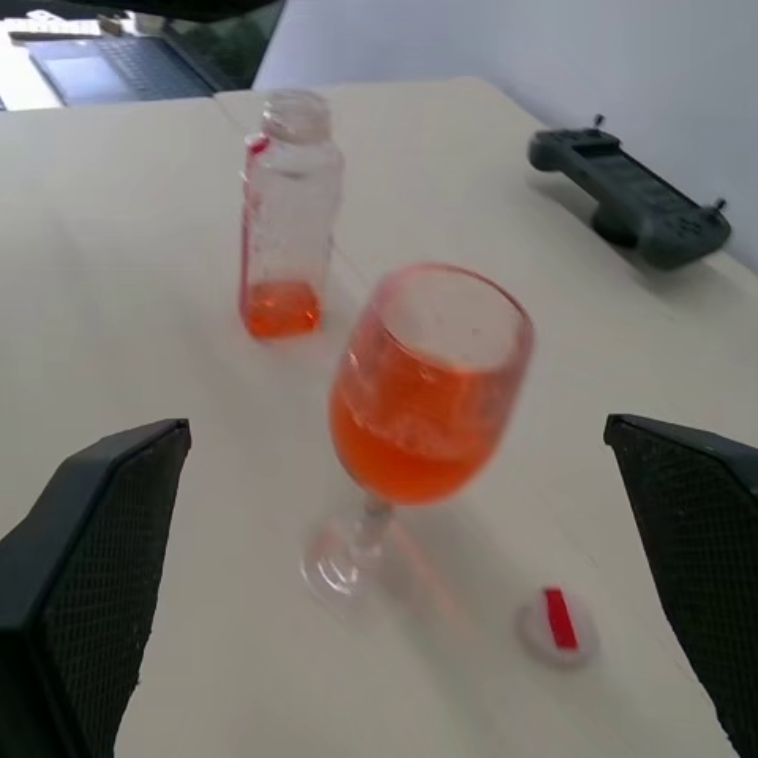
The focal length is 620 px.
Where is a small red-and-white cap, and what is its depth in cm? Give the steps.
Position in the image: (556, 624)
Opposite edges: (533, 599), (586, 661)
Apparent span = √((586 - 533)² + (661 - 599)²) = 82 px
Actual span ≈ 3.8 cm
Distance from the camera = focal length · actual span / apparent span = 620 · 3.8 / 82 = 28.7 cm
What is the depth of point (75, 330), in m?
0.414
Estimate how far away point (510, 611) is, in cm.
31.8
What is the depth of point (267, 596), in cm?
30.6
